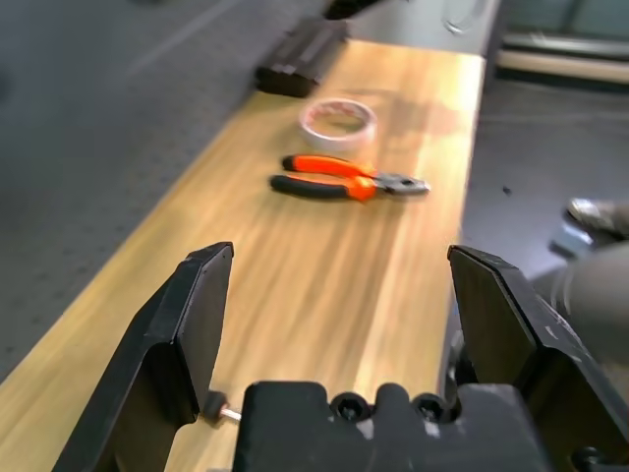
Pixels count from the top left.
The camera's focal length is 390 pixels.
- Farther one, point (573, 228) or point (71, 388)?
(1) point (573, 228)
(2) point (71, 388)
- 1
- Is it the case that point (580, 385) is closer to the camera than point (617, 51)?
(1) No
(2) Yes
- 2
- does point (568, 218) sit further than 300 cm away from the lens
(1) No
(2) Yes
- 1
- depth of point (477, 318)
(1) 10.4 cm
(2) 5.6 cm
- 1
- Estimate the distance that separates point (568, 218) and point (150, 24).
(1) 231.9 cm
(2) 122.6 cm
- 2
